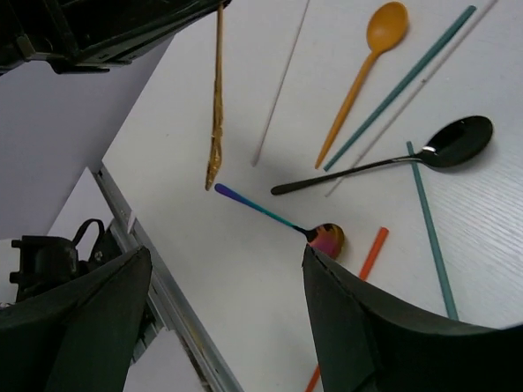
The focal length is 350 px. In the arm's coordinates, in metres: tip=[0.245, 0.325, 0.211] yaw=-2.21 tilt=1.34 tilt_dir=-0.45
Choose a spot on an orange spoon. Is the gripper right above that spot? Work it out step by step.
Orange spoon: pixel (360, 75)
Going straight down, the gripper lands at: (378, 305)
Gap right in the picture ~ 0.019 m (as if seen from straight overhead; perspective puts the point's pixel left of the landing spot)
Gap up in the picture ~ 0.227 m
Picture right, in the arm's axes = (cos(yaw), sin(yaw)) = (cos(-2.21), sin(-2.21)) = (-0.597, -0.803)
Picture up, in the arm's axes = (-sin(yaw), cos(yaw)) = (0.803, -0.597)
Move = gap right * picture right + gap up * picture up = 0.019 * (-0.597, -0.803) + 0.227 * (0.803, -0.597) = (0.171, -0.151) m
Goal = tip + move = (0.245, 0.325) + (0.171, -0.151) = (0.416, 0.174) m
Length of the move = sqrt(0.171**2 + (-0.151)**2) = 0.228 m
Lined up (within 0.02 m)? 0.228 >= 0.02, so no
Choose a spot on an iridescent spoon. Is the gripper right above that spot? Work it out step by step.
Iridescent spoon: pixel (326, 239)
Going straight down, the gripper lands at: (378, 305)
Gap right in the picture ~ -0.031 m
Gap up in the picture ~ 0.059 m
Picture right, in the arm's axes = (cos(yaw), sin(yaw)) = (cos(-2.21), sin(-2.21)) = (-0.597, -0.803)
Picture up, in the arm's axes = (-sin(yaw), cos(yaw)) = (0.803, -0.597)
Move = gap right * picture right + gap up * picture up = -0.031 * (-0.597, -0.803) + 0.059 * (0.803, -0.597) = (0.066, -0.010) m
Goal = tip + move = (0.245, 0.325) + (0.066, -0.010) = (0.311, 0.315) m
Length of the move = sqrt(0.066**2 + (-0.010)**2) = 0.067 m
Lined up (within 0.02 m)? 0.067 >= 0.02, so no
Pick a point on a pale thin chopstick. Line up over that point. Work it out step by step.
Pale thin chopstick: pixel (280, 84)
Going straight down, the gripper lands at: (378, 305)
Gap right in the picture ~ -0.078 m
Gap up in the picture ~ 0.274 m
Picture right, in the arm's axes = (cos(yaw), sin(yaw)) = (cos(-2.21), sin(-2.21)) = (-0.597, -0.803)
Picture up, in the arm's axes = (-sin(yaw), cos(yaw)) = (0.803, -0.597)
Move = gap right * picture right + gap up * picture up = -0.078 * (-0.597, -0.803) + 0.274 * (0.803, -0.597) = (0.267, -0.101) m
Goal = tip + move = (0.245, 0.325) + (0.267, -0.101) = (0.512, 0.224) m
Length of the move = sqrt(0.267**2 + (-0.101)**2) = 0.285 m
Already lined up (within 0.02 m)? 0.285 >= 0.02, so no
